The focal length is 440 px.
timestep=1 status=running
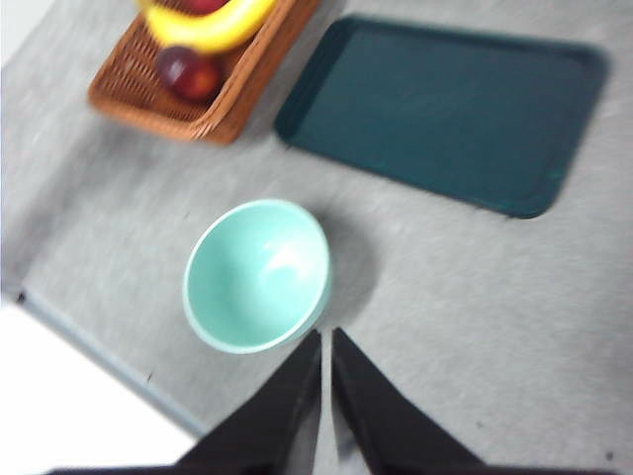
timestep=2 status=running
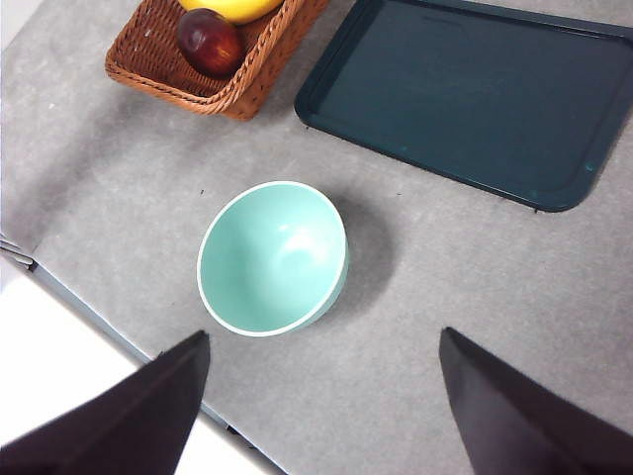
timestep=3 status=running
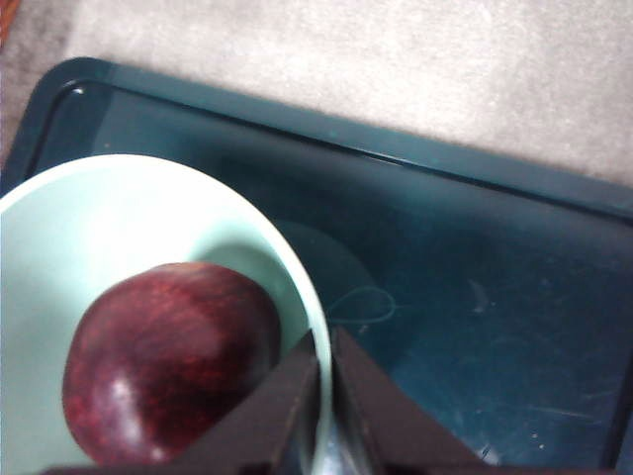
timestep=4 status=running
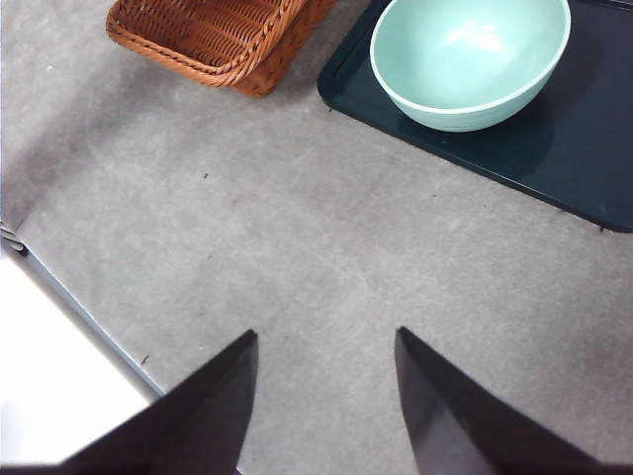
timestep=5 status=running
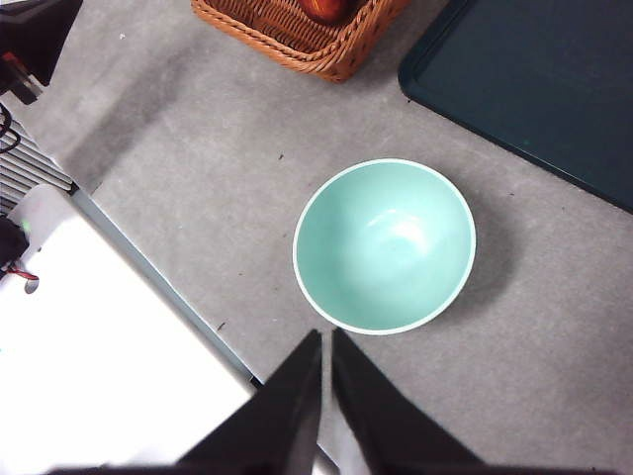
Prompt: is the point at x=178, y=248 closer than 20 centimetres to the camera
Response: Nope.

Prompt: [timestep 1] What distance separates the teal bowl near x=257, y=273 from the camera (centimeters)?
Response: 38.7

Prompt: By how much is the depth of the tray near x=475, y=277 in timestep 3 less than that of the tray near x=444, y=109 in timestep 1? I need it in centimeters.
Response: 24.0

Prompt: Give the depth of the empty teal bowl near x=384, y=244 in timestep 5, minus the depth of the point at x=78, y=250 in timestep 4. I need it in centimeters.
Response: -6.3

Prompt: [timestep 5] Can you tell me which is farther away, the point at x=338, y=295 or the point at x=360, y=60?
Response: point at x=360, y=60

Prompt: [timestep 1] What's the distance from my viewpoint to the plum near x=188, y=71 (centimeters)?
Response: 44.0

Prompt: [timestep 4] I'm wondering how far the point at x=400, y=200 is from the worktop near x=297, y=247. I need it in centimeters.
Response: 8.3

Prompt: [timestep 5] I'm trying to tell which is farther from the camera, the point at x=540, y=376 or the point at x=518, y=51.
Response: point at x=518, y=51

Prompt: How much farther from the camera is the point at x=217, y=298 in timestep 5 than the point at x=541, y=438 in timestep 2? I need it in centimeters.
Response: 30.5

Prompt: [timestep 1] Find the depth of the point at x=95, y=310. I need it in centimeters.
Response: 44.3

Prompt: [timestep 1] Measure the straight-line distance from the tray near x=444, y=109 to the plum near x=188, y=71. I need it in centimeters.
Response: 24.9

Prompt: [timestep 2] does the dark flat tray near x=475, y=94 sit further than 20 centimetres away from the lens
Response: Yep.

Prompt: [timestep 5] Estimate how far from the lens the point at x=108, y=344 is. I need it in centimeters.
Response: 40.0

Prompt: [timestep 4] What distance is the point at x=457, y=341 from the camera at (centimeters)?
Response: 27.4

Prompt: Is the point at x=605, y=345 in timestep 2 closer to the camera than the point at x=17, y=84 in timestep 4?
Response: Yep.

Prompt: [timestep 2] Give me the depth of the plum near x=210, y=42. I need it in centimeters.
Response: 42.6

